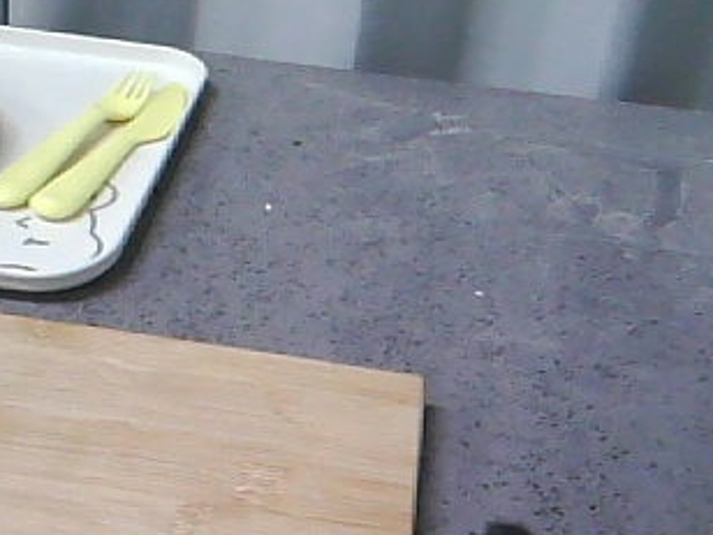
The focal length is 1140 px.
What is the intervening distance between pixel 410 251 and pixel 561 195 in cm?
10.9

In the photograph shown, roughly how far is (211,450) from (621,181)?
33.3 centimetres

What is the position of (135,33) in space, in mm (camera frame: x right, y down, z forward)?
(-148, -157, 768)

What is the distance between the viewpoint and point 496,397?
44.6 cm

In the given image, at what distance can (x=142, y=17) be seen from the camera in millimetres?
763

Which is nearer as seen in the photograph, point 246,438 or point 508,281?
point 246,438

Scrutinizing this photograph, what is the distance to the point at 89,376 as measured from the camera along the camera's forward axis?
0.40 meters

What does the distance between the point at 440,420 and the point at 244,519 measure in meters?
0.10

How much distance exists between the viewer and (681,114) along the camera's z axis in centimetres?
71.6

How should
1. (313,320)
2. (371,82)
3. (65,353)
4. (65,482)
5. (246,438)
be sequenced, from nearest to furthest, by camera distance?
(65,482), (246,438), (65,353), (313,320), (371,82)

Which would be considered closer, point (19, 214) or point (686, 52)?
point (19, 214)

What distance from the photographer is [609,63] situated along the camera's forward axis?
73.2 centimetres

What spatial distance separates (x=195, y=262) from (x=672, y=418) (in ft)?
0.70

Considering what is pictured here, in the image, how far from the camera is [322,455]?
1.248 ft

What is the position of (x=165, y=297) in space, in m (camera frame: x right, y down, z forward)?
(-0.081, 0.013, 0.482)

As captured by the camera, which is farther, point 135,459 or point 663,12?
point 663,12

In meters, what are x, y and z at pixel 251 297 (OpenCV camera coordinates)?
(-0.046, 0.013, 0.490)

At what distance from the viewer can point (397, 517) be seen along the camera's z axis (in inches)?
14.14

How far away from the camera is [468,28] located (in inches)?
28.99

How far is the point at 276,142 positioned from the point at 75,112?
0.11m

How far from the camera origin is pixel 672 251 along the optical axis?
1.848ft

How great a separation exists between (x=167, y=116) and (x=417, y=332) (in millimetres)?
215

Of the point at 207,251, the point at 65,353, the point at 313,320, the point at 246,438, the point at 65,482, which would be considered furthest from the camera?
the point at 207,251
